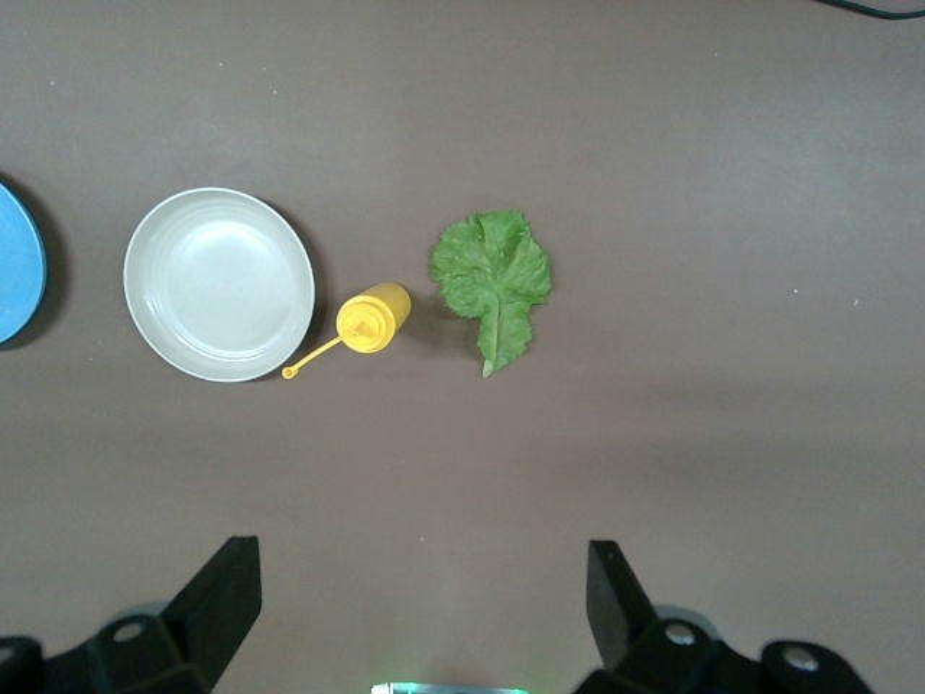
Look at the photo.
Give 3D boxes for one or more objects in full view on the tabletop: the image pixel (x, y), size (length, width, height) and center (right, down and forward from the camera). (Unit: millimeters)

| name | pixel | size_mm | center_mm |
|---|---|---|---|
| yellow squeeze bottle | [369, 320] | [99, 44, 154] | [-90, -16, 517] |
| green lettuce leaf | [489, 268] | [149, 108, 20] | [37, -62, 571] |
| white plate | [217, 282] | [192, 191, 21] | [-250, -62, 582] |

